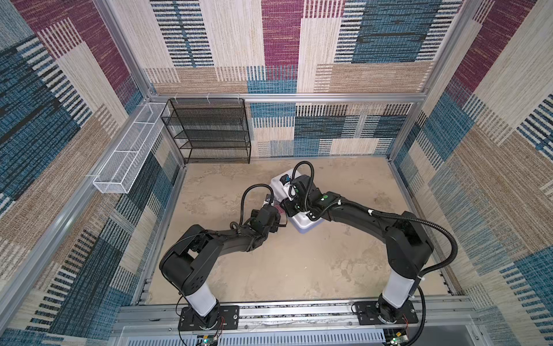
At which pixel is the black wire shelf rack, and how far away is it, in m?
(206, 130), 1.126 m
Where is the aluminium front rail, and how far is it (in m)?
(298, 317), 0.764 m
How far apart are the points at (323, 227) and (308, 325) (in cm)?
36.7
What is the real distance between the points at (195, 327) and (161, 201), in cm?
58.3
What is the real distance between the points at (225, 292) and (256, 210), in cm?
31.9
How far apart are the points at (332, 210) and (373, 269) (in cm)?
41.2
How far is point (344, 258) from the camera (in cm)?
87.9
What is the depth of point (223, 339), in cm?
71.5
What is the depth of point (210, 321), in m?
0.656
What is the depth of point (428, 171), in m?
0.979
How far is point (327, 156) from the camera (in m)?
1.279
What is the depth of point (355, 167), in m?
1.194
